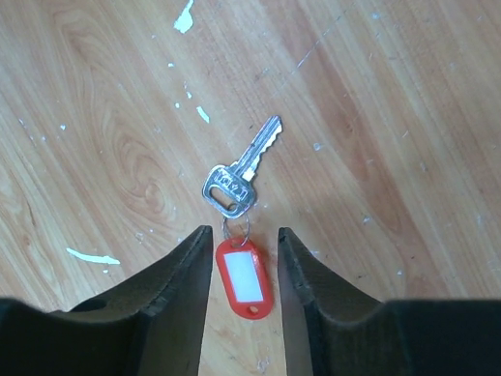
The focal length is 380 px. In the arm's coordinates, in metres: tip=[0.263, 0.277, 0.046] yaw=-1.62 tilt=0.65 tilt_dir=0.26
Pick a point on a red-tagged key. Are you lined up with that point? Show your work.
Red-tagged key: at (240, 262)
Going straight down, the gripper lands at: (262, 211)
Error right in the image ≈ -0.009 m
Error up in the image ≈ -0.023 m
Image right, in the arm's axes = (cos(yaw), sin(yaw)) = (cos(-1.62), sin(-1.62)) = (-0.049, -0.999)
Image up, in the arm's axes = (-sin(yaw), cos(yaw)) = (0.999, -0.049)
Move = error right × image right + error up × image up = -0.009 × (-0.049, -0.999) + (-0.023) × (0.999, -0.049) = (-0.023, 0.010) m
Target = tip + move = (0.263, 0.277) + (-0.023, 0.010) = (0.240, 0.287) m
Distance to move = √((-0.023)² + 0.010²) = 0.025 m
Lined up (within 0.02 m)? 0.025 ≥ 0.02, so no
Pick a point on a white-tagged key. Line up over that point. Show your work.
White-tagged key: at (231, 180)
Going straight down, the gripper lands at: (262, 211)
Error right in the image ≈ -0.015 m
Error up in the image ≈ 0.015 m
Image right, in the arm's axes = (cos(yaw), sin(yaw)) = (cos(-1.62), sin(-1.62)) = (-0.049, -0.999)
Image up, in the arm's axes = (-sin(yaw), cos(yaw)) = (0.999, -0.049)
Move = error right × image right + error up × image up = -0.015 × (-0.049, -0.999) + 0.015 × (0.999, -0.049) = (0.016, 0.014) m
Target = tip + move = (0.263, 0.277) + (0.016, 0.014) = (0.279, 0.291) m
Distance to move = √(0.016² + 0.014²) = 0.021 m
Lined up before moving (within 0.02 m)? 0.021 ≥ 0.02, so no
